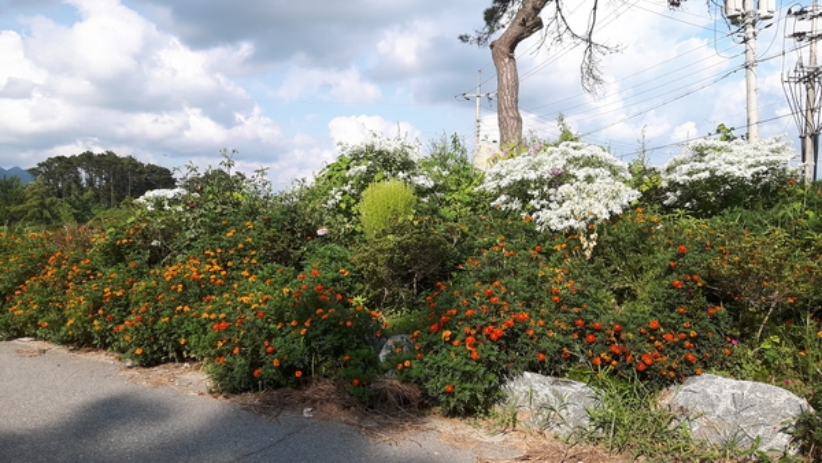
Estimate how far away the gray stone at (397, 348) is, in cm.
450.4
